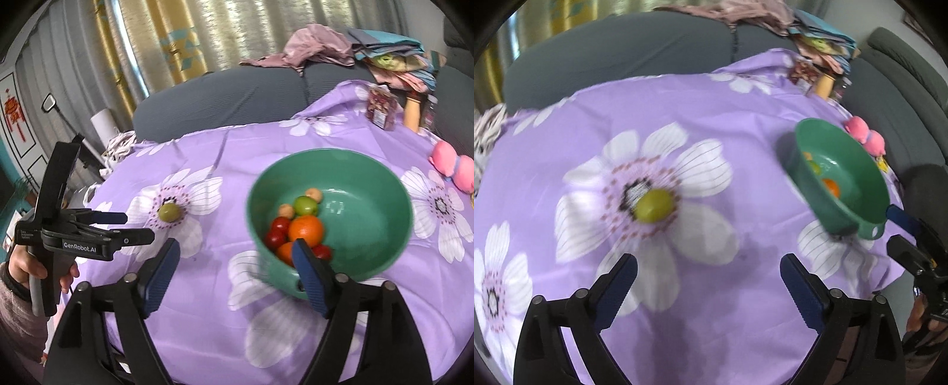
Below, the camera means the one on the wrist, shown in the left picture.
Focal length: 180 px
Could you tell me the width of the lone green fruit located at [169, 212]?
44 mm
